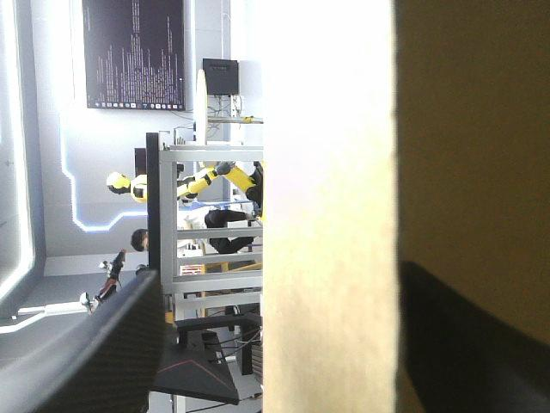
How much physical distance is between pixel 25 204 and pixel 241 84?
2.62 meters

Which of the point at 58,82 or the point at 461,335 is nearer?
the point at 461,335

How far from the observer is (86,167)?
16.123ft

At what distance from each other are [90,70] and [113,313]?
520.1 cm

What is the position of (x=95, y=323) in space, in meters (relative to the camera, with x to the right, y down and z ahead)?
(-0.036, 0.028, 0.088)

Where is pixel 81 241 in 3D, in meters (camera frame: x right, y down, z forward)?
(-2.254, 0.664, 5.071)

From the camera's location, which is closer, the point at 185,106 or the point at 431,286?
the point at 431,286

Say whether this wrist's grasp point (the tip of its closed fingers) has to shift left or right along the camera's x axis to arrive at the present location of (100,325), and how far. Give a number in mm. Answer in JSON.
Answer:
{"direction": "left", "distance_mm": 36}

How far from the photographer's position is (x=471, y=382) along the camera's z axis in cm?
7.7

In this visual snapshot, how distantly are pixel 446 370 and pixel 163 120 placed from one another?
16.864 feet

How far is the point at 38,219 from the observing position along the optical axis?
15.762 feet

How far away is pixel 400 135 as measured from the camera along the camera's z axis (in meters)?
0.12

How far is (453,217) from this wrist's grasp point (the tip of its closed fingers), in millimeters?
54

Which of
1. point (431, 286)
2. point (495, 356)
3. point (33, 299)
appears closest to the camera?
point (495, 356)

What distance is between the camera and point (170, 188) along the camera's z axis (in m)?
1.64

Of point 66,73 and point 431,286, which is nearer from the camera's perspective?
point 431,286

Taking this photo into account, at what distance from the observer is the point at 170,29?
190.01 inches

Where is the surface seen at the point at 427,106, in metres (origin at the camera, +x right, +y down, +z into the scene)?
(0.043, -0.022, 0.119)

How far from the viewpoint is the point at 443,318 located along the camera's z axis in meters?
0.09

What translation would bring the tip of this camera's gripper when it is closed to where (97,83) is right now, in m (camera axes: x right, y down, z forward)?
(-1.939, -1.172, 4.648)

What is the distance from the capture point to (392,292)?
11.4 cm

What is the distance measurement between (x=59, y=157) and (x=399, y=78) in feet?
17.44

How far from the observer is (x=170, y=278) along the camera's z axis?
169.2 cm

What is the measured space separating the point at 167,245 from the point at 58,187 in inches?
150.29

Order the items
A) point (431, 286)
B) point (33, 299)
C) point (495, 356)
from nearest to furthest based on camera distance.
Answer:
point (495, 356)
point (431, 286)
point (33, 299)

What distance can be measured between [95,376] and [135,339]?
0.065 ft

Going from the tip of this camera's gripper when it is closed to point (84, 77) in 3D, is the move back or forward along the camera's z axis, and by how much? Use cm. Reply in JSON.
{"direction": "forward", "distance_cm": 460.9}
